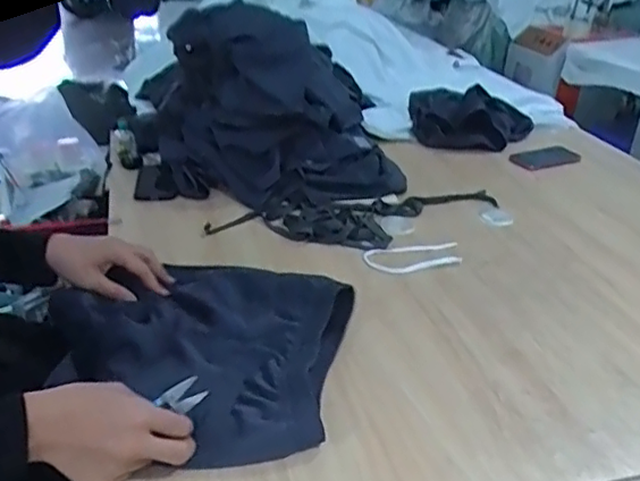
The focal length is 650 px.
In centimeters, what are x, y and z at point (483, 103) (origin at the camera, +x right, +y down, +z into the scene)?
(37.6, -31.4, 149.3)

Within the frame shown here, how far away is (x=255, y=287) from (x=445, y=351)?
10.31 inches

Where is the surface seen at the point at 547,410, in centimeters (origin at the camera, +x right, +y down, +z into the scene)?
(26.4, 19.7, 75.6)

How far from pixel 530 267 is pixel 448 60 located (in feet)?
4.36

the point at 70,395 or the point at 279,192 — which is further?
the point at 279,192

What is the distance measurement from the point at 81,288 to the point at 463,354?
1.643 feet

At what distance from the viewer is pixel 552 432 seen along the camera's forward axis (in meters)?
0.72

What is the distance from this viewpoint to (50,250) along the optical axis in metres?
0.83

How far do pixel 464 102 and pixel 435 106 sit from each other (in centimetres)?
7.8

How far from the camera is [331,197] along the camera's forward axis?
1195 millimetres

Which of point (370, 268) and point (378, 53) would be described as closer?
point (370, 268)

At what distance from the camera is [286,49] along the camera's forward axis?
44.84 inches

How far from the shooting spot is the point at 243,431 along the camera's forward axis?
0.67 metres

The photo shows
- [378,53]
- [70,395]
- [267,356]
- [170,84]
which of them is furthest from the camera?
[378,53]

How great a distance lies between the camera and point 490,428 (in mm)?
720

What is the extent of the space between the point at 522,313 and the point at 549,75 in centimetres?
195.8

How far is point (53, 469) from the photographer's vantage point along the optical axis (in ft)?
1.98

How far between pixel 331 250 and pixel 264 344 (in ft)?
0.89

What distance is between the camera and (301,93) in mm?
1158

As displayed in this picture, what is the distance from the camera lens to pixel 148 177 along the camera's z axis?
4.106 ft

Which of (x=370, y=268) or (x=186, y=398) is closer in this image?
(x=186, y=398)

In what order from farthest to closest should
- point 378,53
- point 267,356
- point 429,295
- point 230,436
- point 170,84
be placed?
point 378,53, point 170,84, point 429,295, point 267,356, point 230,436

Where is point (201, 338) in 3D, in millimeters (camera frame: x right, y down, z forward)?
(-143, 118, 786)
